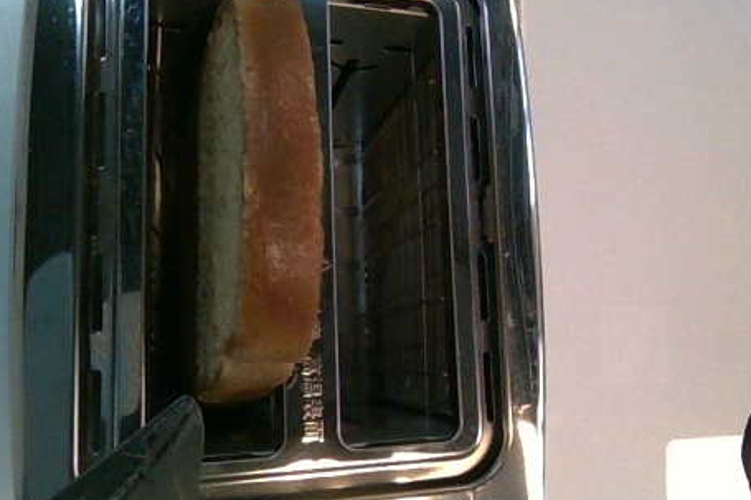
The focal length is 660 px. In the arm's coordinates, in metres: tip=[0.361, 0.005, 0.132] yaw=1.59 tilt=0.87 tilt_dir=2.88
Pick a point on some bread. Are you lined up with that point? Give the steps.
Bread: at (258, 113)
Spot straight below the gripper: (335, 450)
Gap right in the picture ≈ -0.034 m
Gap up in the picture ≈ 0.071 m
Picture right, in the arm's axes = (cos(yaw), sin(yaw)) = (cos(1.59), sin(1.59)) = (-0.019, 1.000)
Picture up, in the arm's axes = (-sin(yaw), cos(yaw)) = (-1.000, -0.019)
Move = gap right · picture right + gap up · picture up = -0.034 · (-0.019, 1.000) + 0.071 · (-1.000, -0.019) = (-0.070, -0.035) m
Target = tip + move = (0.361, 0.005) + (-0.070, -0.035) = (0.291, -0.030) m
Length of the move = √((-0.070)² + (-0.035)²) = 0.078 m
Lined up (within 0.02 m)? 0.078 ≥ 0.02, so no
